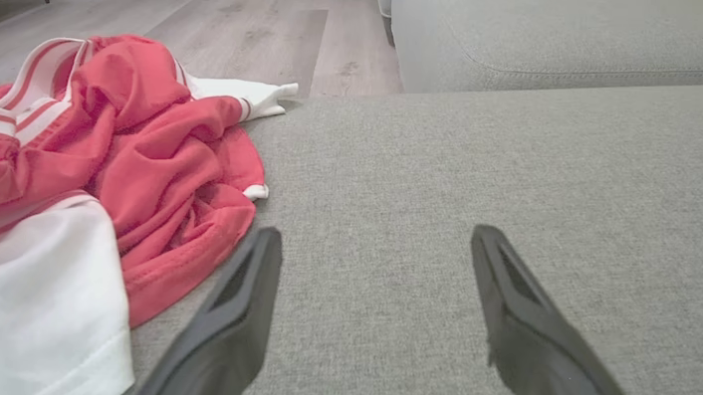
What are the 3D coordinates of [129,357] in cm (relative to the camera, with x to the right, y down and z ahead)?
(-7.9, 5.8, 17.7)

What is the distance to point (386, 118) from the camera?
1.175 ft

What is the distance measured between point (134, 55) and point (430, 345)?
0.29 metres

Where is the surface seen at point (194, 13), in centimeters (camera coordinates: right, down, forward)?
(-71.7, -84.7, 227.1)

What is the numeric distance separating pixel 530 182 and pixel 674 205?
73 millimetres

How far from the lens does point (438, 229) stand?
0.770 ft

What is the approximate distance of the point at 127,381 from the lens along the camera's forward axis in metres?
0.17

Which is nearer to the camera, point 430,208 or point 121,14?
point 430,208

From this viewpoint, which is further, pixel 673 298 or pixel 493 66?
pixel 493 66

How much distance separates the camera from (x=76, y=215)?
205 mm

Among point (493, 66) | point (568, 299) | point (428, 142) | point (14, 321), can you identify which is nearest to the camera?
point (14, 321)

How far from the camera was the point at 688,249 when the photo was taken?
212mm

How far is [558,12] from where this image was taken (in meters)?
0.68

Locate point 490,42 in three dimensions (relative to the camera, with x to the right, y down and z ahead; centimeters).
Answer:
(18.4, -20.5, 63.6)

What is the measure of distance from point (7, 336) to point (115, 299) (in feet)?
0.11

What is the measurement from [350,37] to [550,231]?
1.78 meters

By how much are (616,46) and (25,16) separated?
2.61 metres

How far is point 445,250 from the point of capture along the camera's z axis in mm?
222

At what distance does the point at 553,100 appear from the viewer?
14.79 inches

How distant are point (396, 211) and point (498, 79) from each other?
39.6 cm

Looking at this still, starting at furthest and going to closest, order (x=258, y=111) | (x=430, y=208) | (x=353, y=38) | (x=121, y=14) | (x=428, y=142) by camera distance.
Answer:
(x=121, y=14) > (x=353, y=38) > (x=258, y=111) > (x=428, y=142) > (x=430, y=208)

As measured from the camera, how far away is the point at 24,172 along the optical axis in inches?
8.20

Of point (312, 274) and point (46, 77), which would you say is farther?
point (46, 77)
